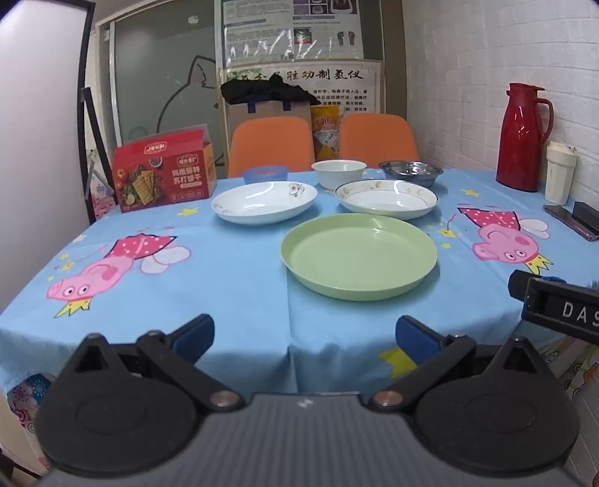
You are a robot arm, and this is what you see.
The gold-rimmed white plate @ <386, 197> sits 50.2 cm from the camera.
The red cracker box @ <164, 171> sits 53.0 cm from the camera.
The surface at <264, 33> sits 122.0 cm from the camera.
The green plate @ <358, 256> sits 33.0 cm from the camera.
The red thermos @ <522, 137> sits 52.4 cm from the camera.
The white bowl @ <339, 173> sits 52.9 cm from the camera.
